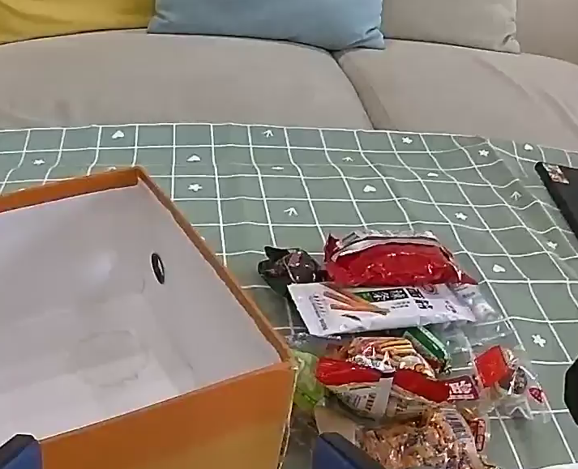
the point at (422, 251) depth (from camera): 46.9 centimeters
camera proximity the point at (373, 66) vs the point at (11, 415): The point at (11, 415)
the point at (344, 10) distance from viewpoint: 106.7 centimeters
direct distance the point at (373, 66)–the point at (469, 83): 16.8 centimeters
